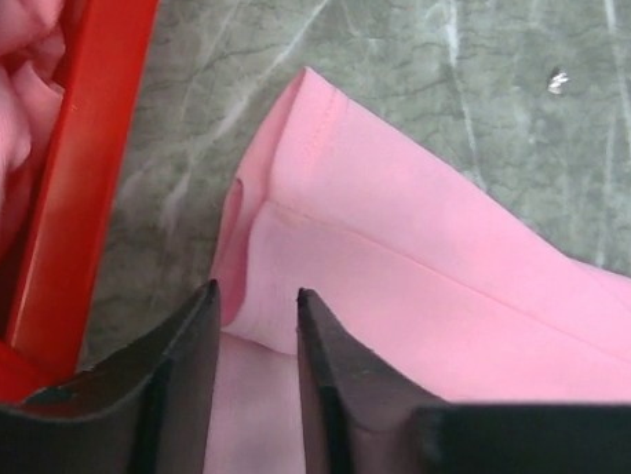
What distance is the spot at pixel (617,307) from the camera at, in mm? About 245 millimetres
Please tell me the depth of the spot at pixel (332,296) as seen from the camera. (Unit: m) About 0.193 metres
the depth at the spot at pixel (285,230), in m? About 0.187 metres
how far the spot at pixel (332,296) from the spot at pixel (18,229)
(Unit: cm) About 10.9 centimetres
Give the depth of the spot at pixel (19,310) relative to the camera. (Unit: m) About 0.098 metres
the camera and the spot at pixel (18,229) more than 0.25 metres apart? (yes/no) No
